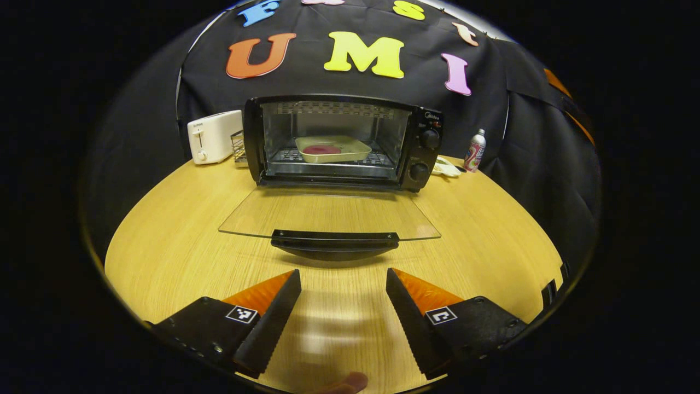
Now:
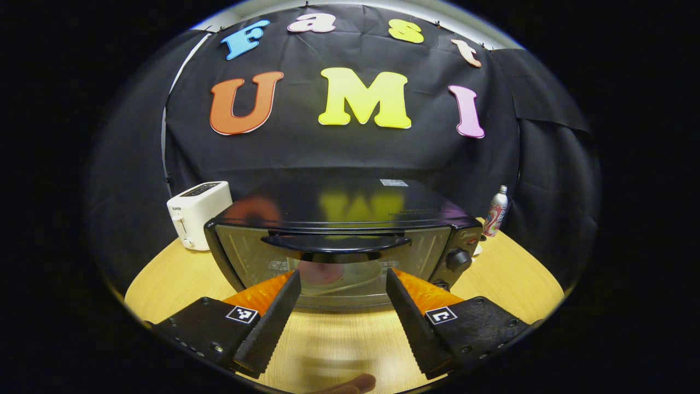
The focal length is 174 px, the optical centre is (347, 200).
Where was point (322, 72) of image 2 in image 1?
[330, 34]
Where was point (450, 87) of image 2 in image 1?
[443, 54]
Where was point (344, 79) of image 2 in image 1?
[348, 39]
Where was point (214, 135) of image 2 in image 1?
[229, 80]
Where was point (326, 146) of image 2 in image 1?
[329, 86]
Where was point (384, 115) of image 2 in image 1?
[380, 66]
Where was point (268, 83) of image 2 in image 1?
[282, 41]
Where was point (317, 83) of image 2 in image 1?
[325, 42]
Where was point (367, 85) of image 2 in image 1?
[368, 45]
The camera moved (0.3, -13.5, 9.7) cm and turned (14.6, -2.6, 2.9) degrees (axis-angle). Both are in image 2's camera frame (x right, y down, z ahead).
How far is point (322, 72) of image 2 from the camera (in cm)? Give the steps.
In image 1: (330, 34)
Lens distortion: too large to triangulate
Depth by eye: about 44.3 cm
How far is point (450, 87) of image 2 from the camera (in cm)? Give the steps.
In image 1: (443, 54)
Lens distortion: too large to triangulate
Depth by eye: about 46.5 cm
